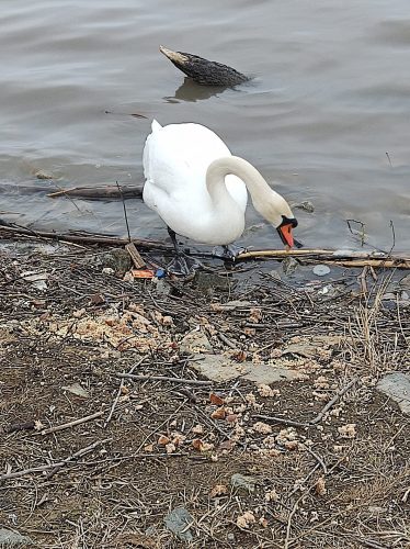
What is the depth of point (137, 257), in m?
5.922
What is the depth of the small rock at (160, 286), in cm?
561.9
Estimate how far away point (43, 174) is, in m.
7.988
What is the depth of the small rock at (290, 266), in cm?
602.9
